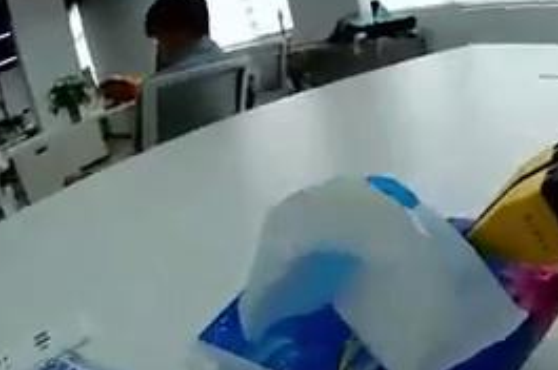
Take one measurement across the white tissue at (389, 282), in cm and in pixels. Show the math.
Physical span ~ 4.5 cm
Opposite edges: (368, 349), (414, 207)
Span in pixels = sqrt((414 - 368)**2 + (349 - 207)**2) = 149 px
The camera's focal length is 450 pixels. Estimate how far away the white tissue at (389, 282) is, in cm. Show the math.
Distance from the camera = focal length * physical span / span in pixels = 450 * 4.5 / 149 = 13.6 cm
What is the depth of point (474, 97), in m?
0.713
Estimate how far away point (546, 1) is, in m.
1.619
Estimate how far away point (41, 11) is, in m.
4.238
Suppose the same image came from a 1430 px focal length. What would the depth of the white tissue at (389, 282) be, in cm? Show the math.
Distance from the camera = focal length * physical span / span in pixels = 1430 * 4.5 / 149 = 43.2 cm
